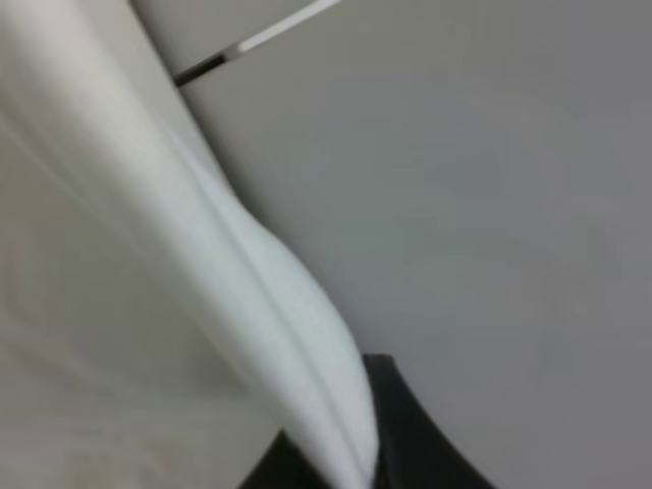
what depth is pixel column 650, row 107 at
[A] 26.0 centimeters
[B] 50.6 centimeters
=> [A]
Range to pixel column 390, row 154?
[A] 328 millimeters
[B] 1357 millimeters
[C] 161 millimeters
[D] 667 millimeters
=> [A]
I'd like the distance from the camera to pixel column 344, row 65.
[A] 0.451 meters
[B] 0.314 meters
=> [B]
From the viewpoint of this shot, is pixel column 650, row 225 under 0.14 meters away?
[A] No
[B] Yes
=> [A]
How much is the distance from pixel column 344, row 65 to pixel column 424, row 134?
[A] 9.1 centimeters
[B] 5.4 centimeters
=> [B]
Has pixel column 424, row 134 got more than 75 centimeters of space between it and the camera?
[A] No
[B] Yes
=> [A]
